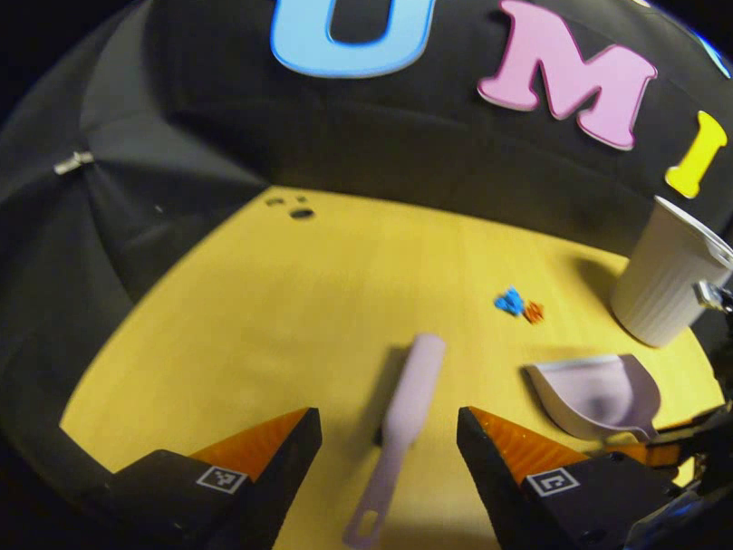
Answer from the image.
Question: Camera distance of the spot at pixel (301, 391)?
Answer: The spot at pixel (301, 391) is at a depth of 27.8 cm.

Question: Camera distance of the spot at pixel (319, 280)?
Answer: The spot at pixel (319, 280) is at a depth of 42.6 cm.

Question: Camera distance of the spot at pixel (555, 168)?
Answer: The spot at pixel (555, 168) is at a depth of 48.9 cm.

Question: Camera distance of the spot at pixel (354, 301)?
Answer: The spot at pixel (354, 301) is at a depth of 39.7 cm.

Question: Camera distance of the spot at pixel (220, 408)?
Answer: The spot at pixel (220, 408) is at a depth of 24.8 cm.

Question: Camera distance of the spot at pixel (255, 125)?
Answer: The spot at pixel (255, 125) is at a depth of 54.3 cm.

